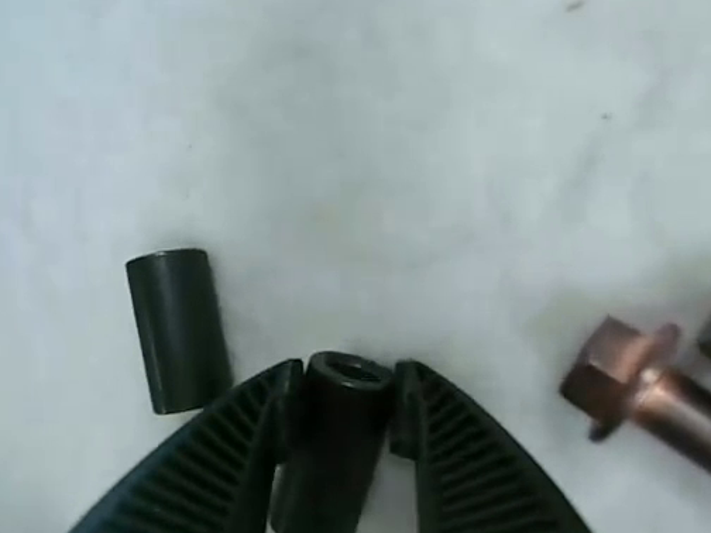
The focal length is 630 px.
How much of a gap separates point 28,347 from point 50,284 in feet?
0.07

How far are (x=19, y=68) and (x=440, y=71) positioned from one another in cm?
12.7

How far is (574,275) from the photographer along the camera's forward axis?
107 millimetres

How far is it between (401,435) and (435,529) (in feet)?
0.08

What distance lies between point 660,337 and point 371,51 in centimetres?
7.2

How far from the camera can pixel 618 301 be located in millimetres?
105

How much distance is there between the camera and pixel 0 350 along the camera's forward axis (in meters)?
0.19

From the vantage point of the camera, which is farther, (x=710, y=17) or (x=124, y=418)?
(x=124, y=418)

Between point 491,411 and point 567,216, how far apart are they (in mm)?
39

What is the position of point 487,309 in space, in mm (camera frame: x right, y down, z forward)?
(24, 8, 115)

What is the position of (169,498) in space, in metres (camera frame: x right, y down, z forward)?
(-0.027, 0.034, 0.092)

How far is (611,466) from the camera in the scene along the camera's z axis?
11.0 cm

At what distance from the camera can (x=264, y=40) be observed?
0.14 meters

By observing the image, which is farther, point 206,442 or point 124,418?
point 124,418

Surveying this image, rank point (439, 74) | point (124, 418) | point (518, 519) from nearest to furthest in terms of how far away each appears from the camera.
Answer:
point (518, 519)
point (439, 74)
point (124, 418)

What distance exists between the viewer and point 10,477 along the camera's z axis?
7.76 inches

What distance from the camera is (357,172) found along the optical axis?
0.415 feet

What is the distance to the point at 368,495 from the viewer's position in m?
0.13

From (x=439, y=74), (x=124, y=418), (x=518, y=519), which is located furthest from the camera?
(x=124, y=418)

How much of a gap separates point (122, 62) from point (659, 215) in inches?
4.97

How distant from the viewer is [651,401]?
101 mm

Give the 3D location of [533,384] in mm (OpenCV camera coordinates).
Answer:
(32, 21, 113)

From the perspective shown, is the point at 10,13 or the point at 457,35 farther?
the point at 10,13
